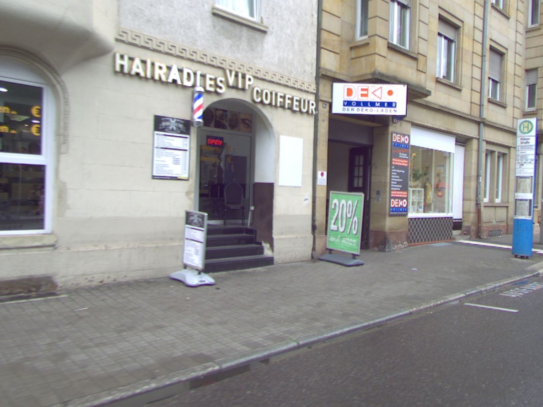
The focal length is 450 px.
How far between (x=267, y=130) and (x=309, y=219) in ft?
6.84

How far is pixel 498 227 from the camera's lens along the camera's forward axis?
1693cm

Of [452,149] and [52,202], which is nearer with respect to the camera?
[52,202]

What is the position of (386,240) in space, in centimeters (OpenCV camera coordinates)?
(304, 94, 1209)

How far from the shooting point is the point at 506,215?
17541 millimetres

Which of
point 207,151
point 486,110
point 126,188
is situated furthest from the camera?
point 486,110

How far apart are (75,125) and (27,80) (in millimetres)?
831

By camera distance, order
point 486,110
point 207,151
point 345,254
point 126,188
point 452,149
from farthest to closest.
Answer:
point 486,110
point 452,149
point 207,151
point 345,254
point 126,188

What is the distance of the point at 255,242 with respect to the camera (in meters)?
9.54

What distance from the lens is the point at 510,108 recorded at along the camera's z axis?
17.4 metres

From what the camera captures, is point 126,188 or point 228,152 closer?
point 126,188

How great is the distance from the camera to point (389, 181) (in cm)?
1205

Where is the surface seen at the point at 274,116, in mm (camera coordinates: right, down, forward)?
(63, -1689, 9115)

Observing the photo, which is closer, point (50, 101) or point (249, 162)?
point (50, 101)

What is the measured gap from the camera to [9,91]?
9699 millimetres

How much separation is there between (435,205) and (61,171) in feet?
40.2

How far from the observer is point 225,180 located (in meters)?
12.1

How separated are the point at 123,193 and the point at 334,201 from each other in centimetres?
492

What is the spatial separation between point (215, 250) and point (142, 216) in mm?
1735

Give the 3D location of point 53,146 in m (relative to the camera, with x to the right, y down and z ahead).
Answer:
(-3.15, -0.80, 6.51)

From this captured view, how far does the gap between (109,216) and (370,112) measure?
6170mm

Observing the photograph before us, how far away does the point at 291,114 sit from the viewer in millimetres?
9469

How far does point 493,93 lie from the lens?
56.2 feet
